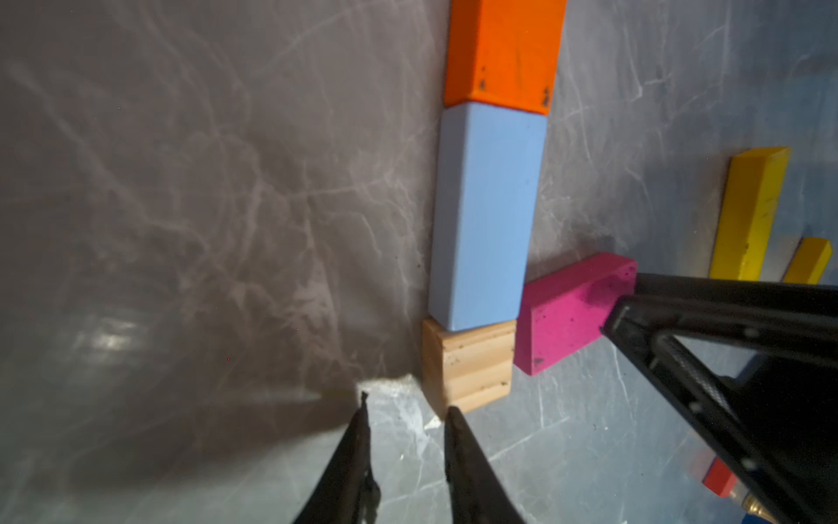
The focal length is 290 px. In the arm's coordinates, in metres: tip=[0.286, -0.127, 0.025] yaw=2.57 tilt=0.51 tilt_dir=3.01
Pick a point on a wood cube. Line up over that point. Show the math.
Wood cube: at (469, 363)
Going straight down, the gripper lands at: (395, 400)
Offset right in the image ≈ 0.020 m
Offset up in the image ≈ 0.017 m
Image right, in the arm's axes = (cos(yaw), sin(yaw)) = (cos(2.57), sin(2.57)) = (-0.841, 0.541)
Image up, in the arm's axes = (-sin(yaw), cos(yaw)) = (-0.541, -0.841)
Move = offset right * image right + offset up * image up = 0.020 * (-0.841, 0.541) + 0.017 * (-0.541, -0.841) = (-0.026, -0.003) m
Goal = tip + move = (0.286, -0.127) + (-0.026, -0.003) = (0.260, -0.130) m
Distance to move = sqrt((-0.026)^2 + (-0.003)^2) = 0.026 m
Lined up before moving (within 0.02 m)? 0.026 >= 0.02, so no
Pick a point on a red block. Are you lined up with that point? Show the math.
Red block: at (718, 478)
Going straight down, the gripper lands at: (395, 400)
Offset right in the image ≈ 0.355 m
Offset up in the image ≈ -0.212 m
Image right, in the arm's axes = (cos(yaw), sin(yaw)) = (cos(2.57), sin(2.57)) = (-0.841, 0.541)
Image up, in the arm's axes = (-sin(yaw), cos(yaw)) = (-0.541, -0.841)
Move = offset right * image right + offset up * image up = 0.355 * (-0.841, 0.541) + (-0.212) * (-0.541, -0.841) = (-0.184, 0.370) m
Goal = tip + move = (0.286, -0.127) + (-0.184, 0.370) = (0.102, 0.243) m
Distance to move = sqrt((-0.184)^2 + 0.370^2) = 0.413 m
Lined up (within 0.02 m)? 0.413 >= 0.02, so no
